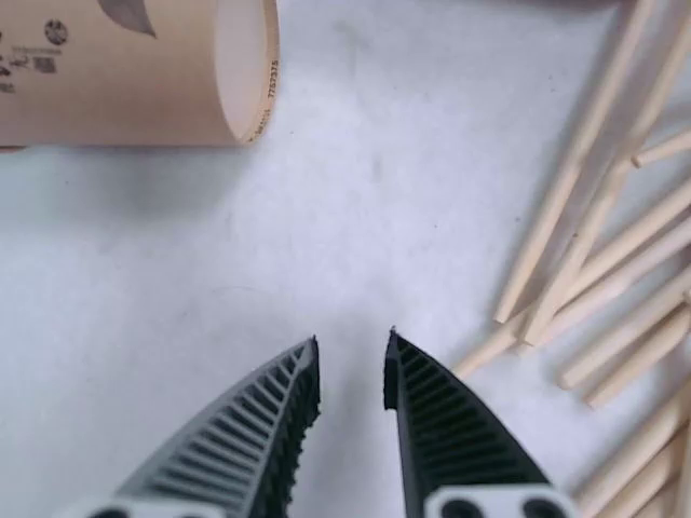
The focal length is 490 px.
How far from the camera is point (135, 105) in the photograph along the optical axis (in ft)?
0.41

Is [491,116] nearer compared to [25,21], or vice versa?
[25,21]

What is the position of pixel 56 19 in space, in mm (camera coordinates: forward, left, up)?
(109, 65, 53)

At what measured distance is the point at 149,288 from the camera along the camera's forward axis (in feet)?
0.56

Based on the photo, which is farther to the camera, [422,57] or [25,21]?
[422,57]

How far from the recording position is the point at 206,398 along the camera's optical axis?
0.527ft

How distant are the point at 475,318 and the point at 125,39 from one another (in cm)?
11.7

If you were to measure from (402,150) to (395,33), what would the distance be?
0.04 m

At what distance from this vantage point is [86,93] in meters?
0.12

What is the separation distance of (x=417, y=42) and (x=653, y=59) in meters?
0.07

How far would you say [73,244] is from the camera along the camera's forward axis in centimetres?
18.2

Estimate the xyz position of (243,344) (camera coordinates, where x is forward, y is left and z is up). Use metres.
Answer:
(0.161, 0.034, -0.028)

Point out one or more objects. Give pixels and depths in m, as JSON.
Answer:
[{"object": "table", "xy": [324, 216], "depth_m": 0.160}]

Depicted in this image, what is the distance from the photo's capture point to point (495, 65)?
0.16 metres

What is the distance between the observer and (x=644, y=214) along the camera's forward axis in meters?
0.14

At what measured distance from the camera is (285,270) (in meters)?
0.16

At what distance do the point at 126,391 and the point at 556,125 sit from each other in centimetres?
16.4
